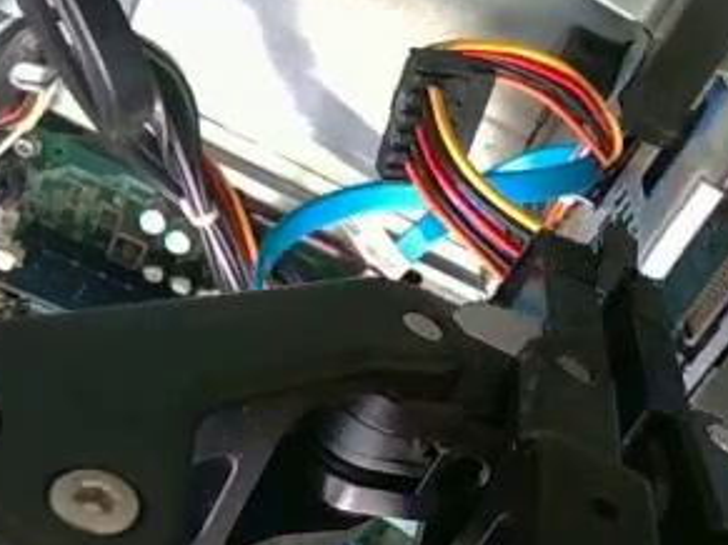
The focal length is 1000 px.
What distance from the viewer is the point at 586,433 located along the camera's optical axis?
0.105m

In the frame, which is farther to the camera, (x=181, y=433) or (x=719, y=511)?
(x=719, y=511)

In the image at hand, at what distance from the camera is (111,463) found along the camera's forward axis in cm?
7.7

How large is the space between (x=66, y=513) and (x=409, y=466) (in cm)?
4.6

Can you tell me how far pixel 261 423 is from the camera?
0.095 m

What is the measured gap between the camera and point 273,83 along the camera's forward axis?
0.327 meters

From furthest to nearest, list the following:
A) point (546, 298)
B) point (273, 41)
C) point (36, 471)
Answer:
point (273, 41) → point (546, 298) → point (36, 471)

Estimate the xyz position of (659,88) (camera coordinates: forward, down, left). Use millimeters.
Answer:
(140, -26, -42)

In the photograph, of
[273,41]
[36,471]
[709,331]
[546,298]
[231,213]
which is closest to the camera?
[36,471]

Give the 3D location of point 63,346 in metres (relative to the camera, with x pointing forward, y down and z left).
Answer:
(0.087, 0.006, 0.025)

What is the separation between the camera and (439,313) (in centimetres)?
11.8

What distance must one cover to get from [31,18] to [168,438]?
0.495 feet

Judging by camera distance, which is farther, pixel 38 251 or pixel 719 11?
pixel 38 251

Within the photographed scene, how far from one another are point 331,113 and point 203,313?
0.236m

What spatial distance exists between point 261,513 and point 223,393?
0.79 inches

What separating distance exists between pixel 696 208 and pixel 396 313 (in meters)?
0.080

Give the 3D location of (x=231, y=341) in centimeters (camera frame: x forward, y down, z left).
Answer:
(9.7, 0.7, 1.2)

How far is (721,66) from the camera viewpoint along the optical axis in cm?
13.8

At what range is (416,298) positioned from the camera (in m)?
0.119

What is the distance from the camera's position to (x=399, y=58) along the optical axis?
1.043 ft

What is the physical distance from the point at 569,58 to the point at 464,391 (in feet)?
0.619

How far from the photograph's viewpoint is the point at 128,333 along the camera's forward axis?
0.092 meters
